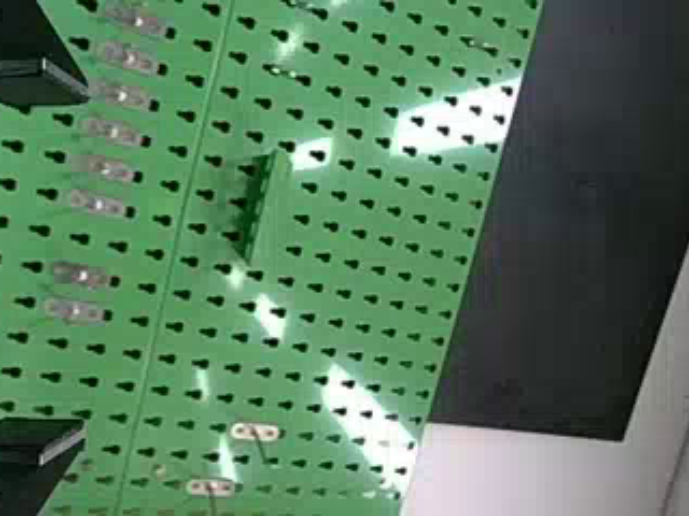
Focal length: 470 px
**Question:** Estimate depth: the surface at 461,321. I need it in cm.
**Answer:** 93.8 cm

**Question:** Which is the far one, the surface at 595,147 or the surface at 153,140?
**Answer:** the surface at 595,147

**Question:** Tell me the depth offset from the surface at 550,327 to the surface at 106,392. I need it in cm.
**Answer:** -38.0 cm

